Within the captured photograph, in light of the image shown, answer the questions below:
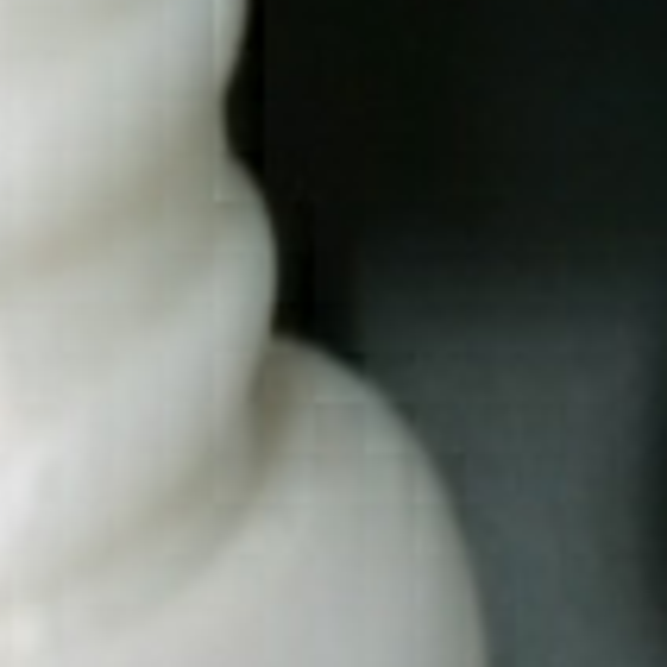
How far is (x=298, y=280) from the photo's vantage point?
0.082 metres

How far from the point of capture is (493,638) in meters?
0.092

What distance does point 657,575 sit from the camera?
0.298 feet

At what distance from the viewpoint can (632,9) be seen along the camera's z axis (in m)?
0.077

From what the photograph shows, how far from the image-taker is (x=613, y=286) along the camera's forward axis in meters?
0.083

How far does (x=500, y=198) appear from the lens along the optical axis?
0.265 ft

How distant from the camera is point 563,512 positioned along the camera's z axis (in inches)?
3.49

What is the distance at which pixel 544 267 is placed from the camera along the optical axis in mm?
83

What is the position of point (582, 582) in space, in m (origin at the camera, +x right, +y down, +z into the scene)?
(0.022, 0.012, 0.091)

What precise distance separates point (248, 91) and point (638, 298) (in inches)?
1.33

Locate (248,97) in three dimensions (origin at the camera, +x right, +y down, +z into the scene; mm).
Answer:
(-7, -10, 77)

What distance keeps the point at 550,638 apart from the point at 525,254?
0.022m

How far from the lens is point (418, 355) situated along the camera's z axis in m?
0.084

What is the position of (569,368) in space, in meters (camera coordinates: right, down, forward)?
(0.020, 0.002, 0.085)
